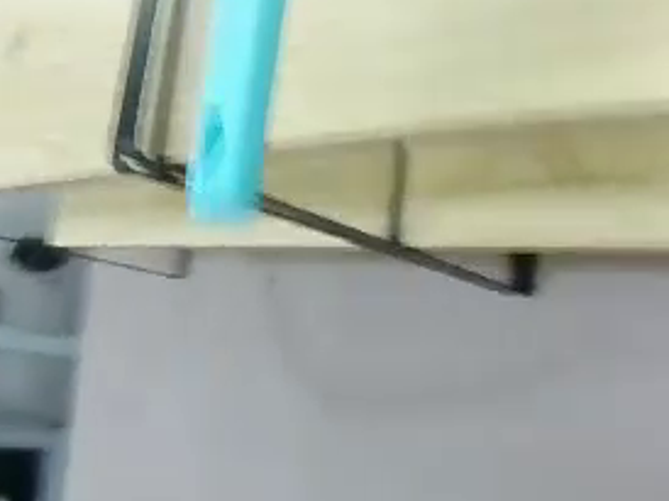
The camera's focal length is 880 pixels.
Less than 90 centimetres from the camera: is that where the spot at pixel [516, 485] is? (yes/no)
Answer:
Yes.
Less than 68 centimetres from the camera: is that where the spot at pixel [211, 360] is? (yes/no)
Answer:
No.
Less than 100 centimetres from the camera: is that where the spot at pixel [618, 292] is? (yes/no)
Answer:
Yes.
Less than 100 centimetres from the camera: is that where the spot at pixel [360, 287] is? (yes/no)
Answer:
Yes.
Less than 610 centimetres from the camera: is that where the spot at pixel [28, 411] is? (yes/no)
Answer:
Yes.
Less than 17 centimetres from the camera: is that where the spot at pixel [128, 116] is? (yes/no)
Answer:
No.
